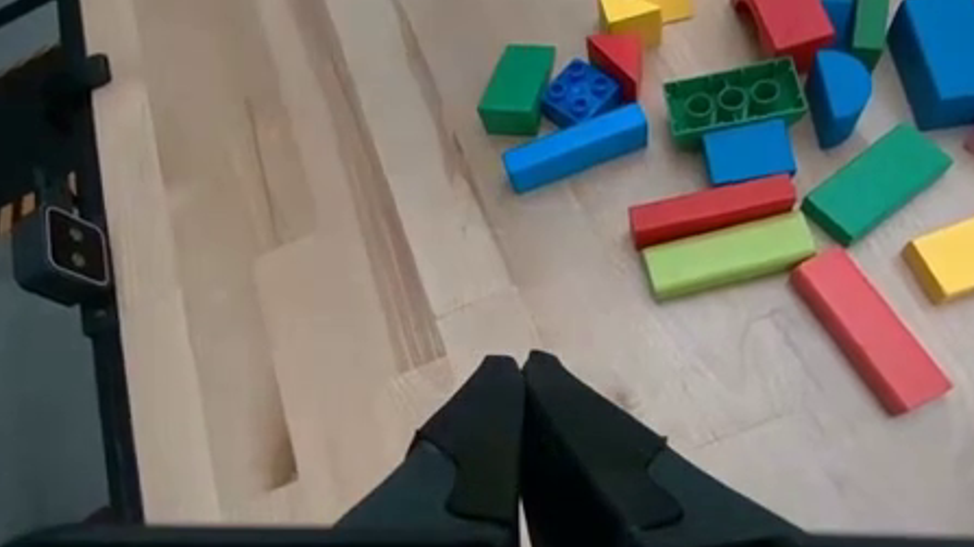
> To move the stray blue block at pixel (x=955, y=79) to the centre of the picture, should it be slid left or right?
left
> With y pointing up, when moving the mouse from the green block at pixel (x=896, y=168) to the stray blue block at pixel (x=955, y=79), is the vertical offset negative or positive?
positive
